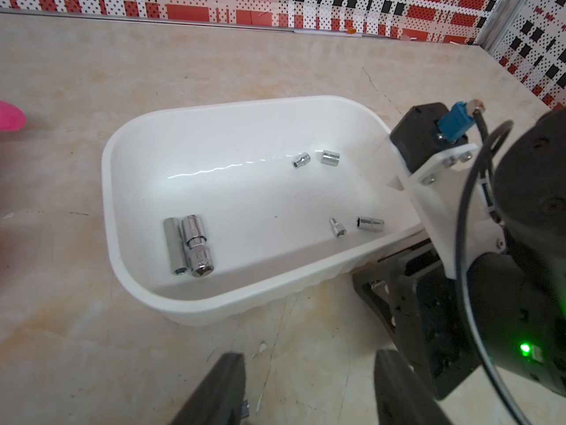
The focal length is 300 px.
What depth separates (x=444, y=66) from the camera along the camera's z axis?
549mm

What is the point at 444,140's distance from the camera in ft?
0.55

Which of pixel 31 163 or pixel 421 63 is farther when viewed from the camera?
pixel 421 63

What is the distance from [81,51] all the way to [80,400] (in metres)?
0.38

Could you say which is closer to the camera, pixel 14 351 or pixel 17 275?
pixel 14 351

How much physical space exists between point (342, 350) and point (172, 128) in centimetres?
21.8

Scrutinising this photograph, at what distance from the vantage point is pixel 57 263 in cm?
23.8

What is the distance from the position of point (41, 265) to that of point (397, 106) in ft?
1.48

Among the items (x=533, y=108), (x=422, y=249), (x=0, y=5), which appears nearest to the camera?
(x=422, y=249)

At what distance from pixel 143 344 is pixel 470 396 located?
24.3cm

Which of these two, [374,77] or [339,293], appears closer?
[339,293]

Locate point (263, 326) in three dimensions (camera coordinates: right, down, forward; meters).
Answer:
(-0.014, 0.080, 0.233)

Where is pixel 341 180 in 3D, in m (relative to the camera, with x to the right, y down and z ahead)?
(0.066, -0.034, 0.325)

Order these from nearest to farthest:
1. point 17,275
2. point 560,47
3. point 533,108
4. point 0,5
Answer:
point 17,275, point 0,5, point 533,108, point 560,47

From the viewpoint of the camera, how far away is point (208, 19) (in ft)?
1.76

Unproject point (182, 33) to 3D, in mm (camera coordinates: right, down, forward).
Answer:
(-151, -255, 454)

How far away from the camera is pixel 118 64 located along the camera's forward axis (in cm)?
38.6

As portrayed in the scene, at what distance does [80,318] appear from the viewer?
22.0 cm

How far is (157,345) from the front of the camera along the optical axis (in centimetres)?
21.7

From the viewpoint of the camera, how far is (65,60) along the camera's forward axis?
37.4cm

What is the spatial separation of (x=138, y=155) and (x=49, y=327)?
126 millimetres

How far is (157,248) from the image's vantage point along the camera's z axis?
25.2 cm

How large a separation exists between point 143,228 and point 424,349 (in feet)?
0.73
